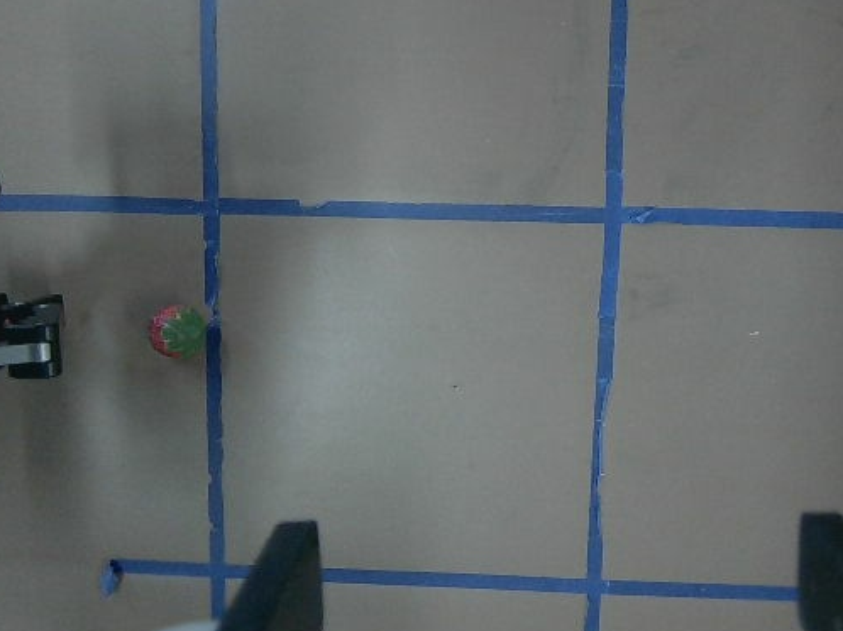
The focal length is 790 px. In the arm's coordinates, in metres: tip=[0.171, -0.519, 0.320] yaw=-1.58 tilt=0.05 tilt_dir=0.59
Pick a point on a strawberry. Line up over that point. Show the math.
Strawberry: at (178, 327)
Where the gripper would land: (536, 315)
Gap right in the picture ≈ -0.208 m
Gap up in the picture ≈ 0.000 m
Picture right, in the arm's axes = (cos(yaw), sin(yaw)) = (cos(-1.58), sin(-1.58)) = (-0.009, -1.000)
Picture up, in the arm's axes = (-sin(yaw), cos(yaw)) = (1.000, -0.009)
Move = gap right × picture right + gap up × picture up = -0.208 × (-0.009, -1.000) + 0.000 × (1.000, -0.009) = (0.002, 0.208) m
Target = tip + move = (0.171, -0.519) + (0.002, 0.208) = (0.173, -0.311) m
Length of the move = √(0.002² + 0.208²) = 0.208 m
Already lined up (within 0.02 m)? 0.208 ≥ 0.02, so no
